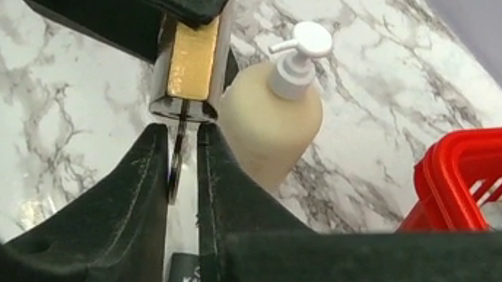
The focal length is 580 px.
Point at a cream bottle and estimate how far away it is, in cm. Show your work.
Pixel: (272, 105)
Edges: (241, 71), (320, 126)
Span in the image = √((320 − 241)² + (126 − 71)²) = 96 px
Actual span ≈ 7.3 cm
Distance from the camera = focal length × actual span ÷ span in the image = 580 × 7.3 ÷ 96 = 44.1 cm
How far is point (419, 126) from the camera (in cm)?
61.4
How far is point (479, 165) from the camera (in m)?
0.298
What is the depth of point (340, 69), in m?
0.641
